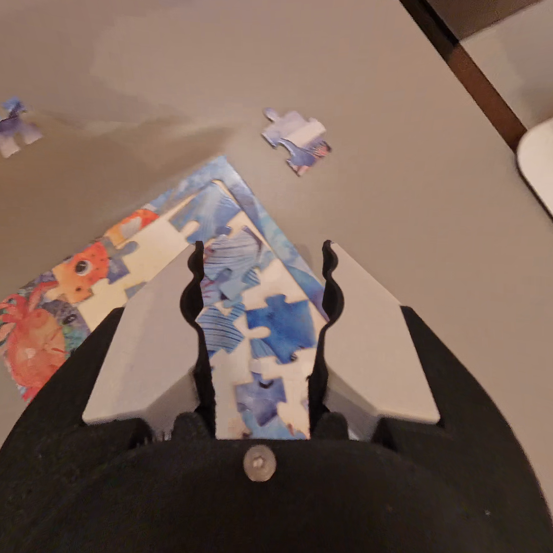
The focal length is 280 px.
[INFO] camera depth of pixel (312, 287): 8 in
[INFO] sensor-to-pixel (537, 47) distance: 9 in
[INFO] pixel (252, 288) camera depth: 8 in
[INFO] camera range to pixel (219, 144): 9 in
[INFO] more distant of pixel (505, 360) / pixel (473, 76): pixel (473, 76)
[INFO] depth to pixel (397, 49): 9 in
